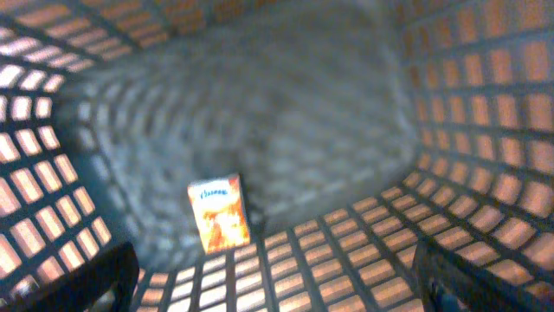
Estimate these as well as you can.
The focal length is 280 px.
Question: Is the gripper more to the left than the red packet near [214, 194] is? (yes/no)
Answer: No.

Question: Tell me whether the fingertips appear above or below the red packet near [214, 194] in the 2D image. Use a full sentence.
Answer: In the 2D image, the fingertips are below the red packet near [214, 194].

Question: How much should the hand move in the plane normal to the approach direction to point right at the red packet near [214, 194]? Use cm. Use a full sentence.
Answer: Aligning the claw with the red packet near [214, 194] in the tool frame takes 6.5cm left and 9.1cm down.

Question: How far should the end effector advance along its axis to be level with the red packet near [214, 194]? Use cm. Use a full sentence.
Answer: For the fingertips to be even with the red packet near [214, 194], the arm must advance 17.3cm.

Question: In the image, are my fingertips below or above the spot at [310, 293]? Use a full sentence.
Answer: The fingertips appear above the spot at [310, 293] in the image.

